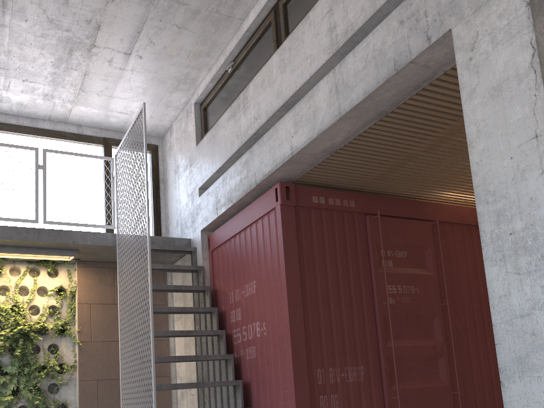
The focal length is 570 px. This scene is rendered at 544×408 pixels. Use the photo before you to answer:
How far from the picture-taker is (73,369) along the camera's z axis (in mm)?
7149

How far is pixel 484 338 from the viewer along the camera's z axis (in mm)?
6411

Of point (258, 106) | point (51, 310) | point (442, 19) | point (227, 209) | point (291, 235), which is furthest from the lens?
point (51, 310)

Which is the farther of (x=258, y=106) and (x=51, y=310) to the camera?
(x=51, y=310)

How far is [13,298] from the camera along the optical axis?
23.7ft

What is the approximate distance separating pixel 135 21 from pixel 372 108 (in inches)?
123

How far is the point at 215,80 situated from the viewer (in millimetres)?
7354

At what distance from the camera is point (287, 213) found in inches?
223

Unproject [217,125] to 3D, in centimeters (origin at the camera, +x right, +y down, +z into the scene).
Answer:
(-65, -91, 703)

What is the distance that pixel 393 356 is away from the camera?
568 cm

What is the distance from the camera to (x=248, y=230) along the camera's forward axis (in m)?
6.28

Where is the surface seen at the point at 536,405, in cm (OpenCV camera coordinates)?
(135, 102, 277)

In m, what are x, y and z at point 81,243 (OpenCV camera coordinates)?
(-2.28, 0.48, 6.86)

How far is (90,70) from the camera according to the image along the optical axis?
23.6 ft

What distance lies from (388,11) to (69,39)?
3.79m

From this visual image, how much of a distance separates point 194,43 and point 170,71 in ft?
2.13

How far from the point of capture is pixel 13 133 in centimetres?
797

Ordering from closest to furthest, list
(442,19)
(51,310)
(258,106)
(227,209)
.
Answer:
(442,19) < (258,106) < (227,209) < (51,310)

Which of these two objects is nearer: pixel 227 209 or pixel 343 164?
pixel 343 164

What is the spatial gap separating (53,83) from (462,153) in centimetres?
498

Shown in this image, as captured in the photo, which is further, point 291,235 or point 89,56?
point 89,56

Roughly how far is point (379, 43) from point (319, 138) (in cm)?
97

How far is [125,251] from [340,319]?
2641 mm
